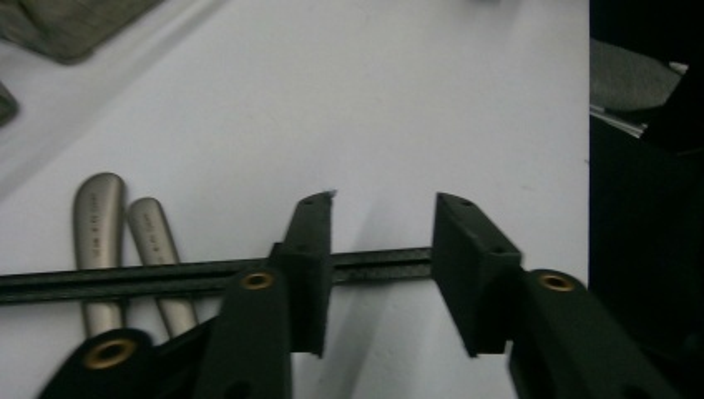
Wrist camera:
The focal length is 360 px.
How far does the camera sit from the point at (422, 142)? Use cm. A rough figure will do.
19 cm.
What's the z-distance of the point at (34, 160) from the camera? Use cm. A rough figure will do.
16 cm.
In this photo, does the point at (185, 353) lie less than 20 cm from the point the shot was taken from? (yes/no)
Yes.
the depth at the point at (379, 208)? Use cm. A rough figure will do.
16 cm.
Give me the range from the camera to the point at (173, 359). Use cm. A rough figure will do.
6 cm.
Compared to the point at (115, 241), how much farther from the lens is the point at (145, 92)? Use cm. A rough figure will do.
5 cm.
